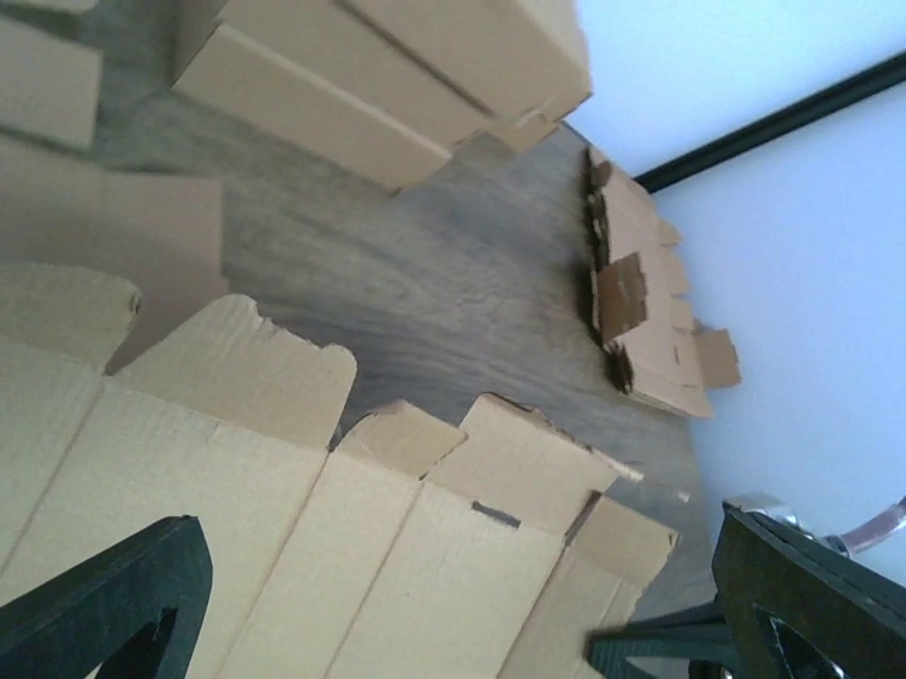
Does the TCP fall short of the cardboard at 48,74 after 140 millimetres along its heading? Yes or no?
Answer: yes
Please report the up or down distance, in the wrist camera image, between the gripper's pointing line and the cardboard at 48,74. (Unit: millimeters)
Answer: up: 79
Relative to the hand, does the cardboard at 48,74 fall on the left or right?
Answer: left
